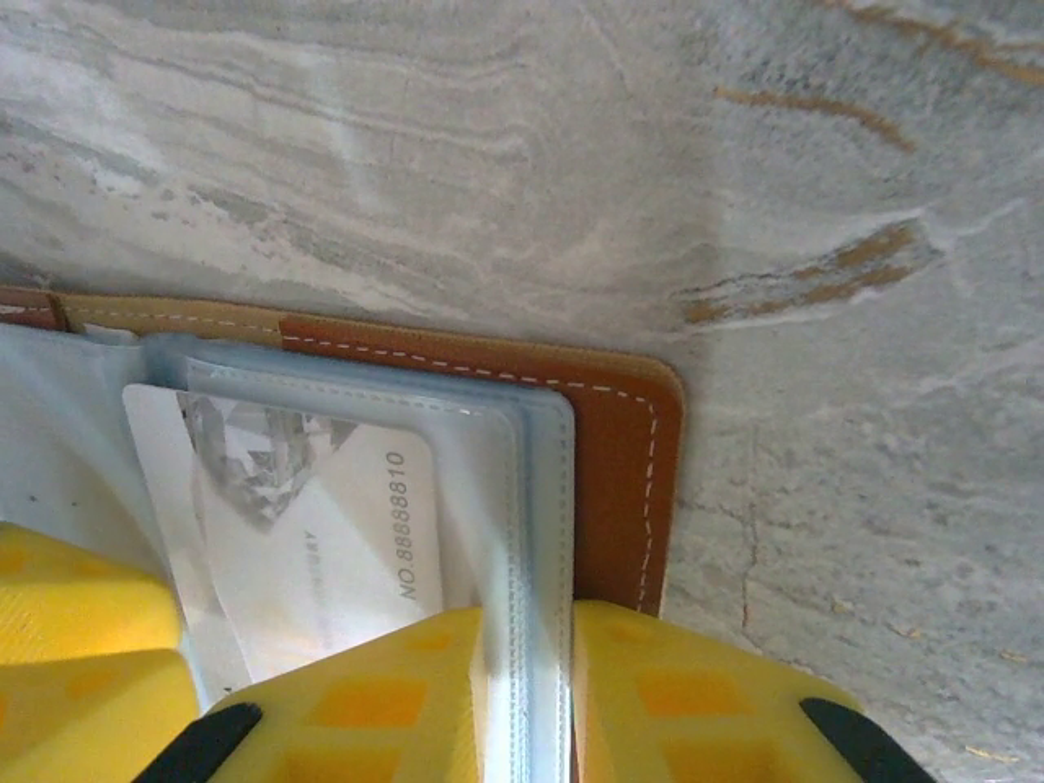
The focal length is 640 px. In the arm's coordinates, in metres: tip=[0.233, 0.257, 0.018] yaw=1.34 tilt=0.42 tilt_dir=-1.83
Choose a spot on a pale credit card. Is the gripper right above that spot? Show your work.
Pale credit card: at (302, 539)
Where the gripper would land: (531, 633)
Offset right in the picture ~ -0.036 m
Offset up in the picture ~ 0.010 m
Picture right, in the arm's axes = (cos(yaw), sin(yaw)) = (cos(1.34), sin(1.34)) = (0.229, 0.973)
Picture up, in the arm's axes = (-sin(yaw), cos(yaw)) = (-0.973, 0.229)
Move = offset right * picture right + offset up * picture up = -0.036 * (0.229, 0.973) + 0.010 * (-0.973, 0.229) = (-0.018, -0.033) m
Target = tip + move = (0.233, 0.257) + (-0.018, -0.033) = (0.215, 0.224) m
Distance to move = sqrt((-0.018)**2 + (-0.033)**2) = 0.038 m
Lined up (within 0.02 m)? 0.038 >= 0.02, so no
